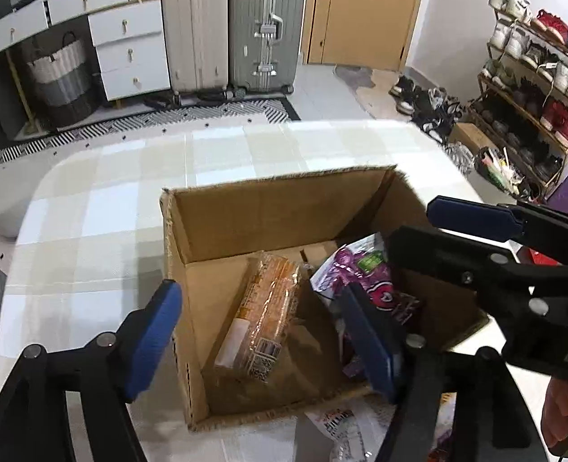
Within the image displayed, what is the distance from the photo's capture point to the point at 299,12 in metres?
1.144

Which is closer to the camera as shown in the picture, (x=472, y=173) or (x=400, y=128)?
(x=400, y=128)

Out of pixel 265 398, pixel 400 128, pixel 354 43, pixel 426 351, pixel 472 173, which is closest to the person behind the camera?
pixel 426 351

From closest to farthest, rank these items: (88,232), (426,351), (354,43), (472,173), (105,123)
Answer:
1. (426,351)
2. (88,232)
3. (472,173)
4. (105,123)
5. (354,43)

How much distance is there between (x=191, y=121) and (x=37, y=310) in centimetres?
136.8

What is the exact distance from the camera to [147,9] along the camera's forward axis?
930 mm

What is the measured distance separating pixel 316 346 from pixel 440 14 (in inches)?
107.62

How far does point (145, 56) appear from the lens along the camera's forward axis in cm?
117.5

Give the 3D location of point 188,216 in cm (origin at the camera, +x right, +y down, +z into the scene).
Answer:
(-8.8, -1.3, 24.4)

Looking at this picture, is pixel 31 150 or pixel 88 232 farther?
pixel 31 150

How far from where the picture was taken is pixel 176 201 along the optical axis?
0.741 ft

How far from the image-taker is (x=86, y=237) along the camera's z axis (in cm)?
30.2

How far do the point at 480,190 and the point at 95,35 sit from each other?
2041mm

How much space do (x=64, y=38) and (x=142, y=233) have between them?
5.433 feet

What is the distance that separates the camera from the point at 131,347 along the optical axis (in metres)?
0.077

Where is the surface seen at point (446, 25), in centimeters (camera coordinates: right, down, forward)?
(145.3, -170.9, 155.5)

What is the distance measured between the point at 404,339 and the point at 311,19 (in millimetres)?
2259

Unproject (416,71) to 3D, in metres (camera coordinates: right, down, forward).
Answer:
(1.301, -1.484, 2.092)

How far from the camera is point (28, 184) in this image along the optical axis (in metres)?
1.031

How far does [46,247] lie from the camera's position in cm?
28.0

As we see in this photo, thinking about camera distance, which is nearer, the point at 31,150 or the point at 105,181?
the point at 105,181

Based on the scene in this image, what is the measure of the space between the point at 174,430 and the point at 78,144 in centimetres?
167.2

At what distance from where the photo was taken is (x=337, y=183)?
0.260 metres
